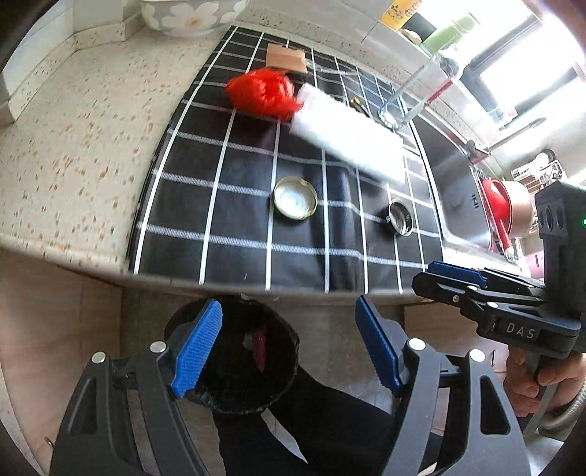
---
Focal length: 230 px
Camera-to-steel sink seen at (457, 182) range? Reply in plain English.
Relative to the camera, the steel sink seen at (457, 182) sits at a depth of 574 mm.
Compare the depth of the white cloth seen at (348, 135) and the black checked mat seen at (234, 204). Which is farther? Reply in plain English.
In this photo, of the white cloth seen at (348, 135) and the black checked mat seen at (234, 204), the more distant one is the white cloth.
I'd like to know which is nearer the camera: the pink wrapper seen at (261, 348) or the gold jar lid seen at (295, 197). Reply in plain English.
For the pink wrapper seen at (261, 348) versus the gold jar lid seen at (295, 197), closer to the camera is the gold jar lid.
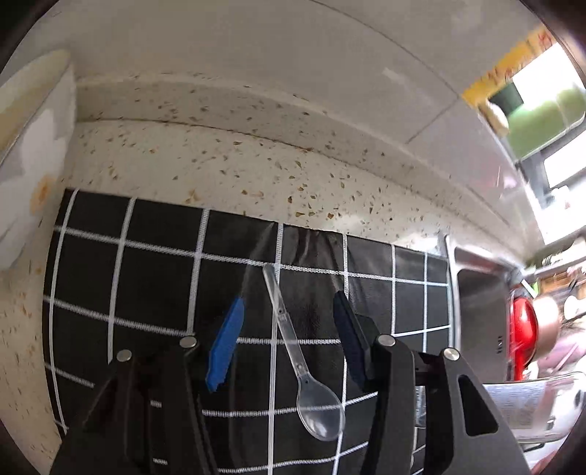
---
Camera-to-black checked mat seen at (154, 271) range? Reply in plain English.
Seen from the camera, the black checked mat seen at (154, 271) lies at a depth of 115 mm.
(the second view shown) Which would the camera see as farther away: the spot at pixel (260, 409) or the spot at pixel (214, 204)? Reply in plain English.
Out of the spot at pixel (260, 409) and the spot at pixel (214, 204), the one further from the camera is the spot at pixel (214, 204).
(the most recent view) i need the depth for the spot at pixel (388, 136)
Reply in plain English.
The distance from the camera to the spot at pixel (388, 136) is 181 mm.
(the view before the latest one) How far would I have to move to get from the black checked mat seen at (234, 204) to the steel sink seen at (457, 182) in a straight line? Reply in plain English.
From the black checked mat seen at (234, 204) to the steel sink seen at (457, 182) it is 740 mm.
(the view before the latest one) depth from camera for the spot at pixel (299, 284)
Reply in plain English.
Along the camera's viewing axis, the spot at pixel (299, 284) is 185 mm out.
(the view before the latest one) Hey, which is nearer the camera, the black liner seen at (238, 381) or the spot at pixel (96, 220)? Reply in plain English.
For the black liner seen at (238, 381) versus the spot at pixel (96, 220), closer to the camera is the spot at pixel (96, 220).
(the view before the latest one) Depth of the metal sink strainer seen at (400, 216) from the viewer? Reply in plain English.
Along the camera's viewing axis, the metal sink strainer seen at (400, 216) is 250 mm out.
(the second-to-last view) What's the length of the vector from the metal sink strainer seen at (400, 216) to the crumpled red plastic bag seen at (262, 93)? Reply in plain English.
distance from the metal sink strainer seen at (400, 216) to the crumpled red plastic bag seen at (262, 93) is roughly 207 mm
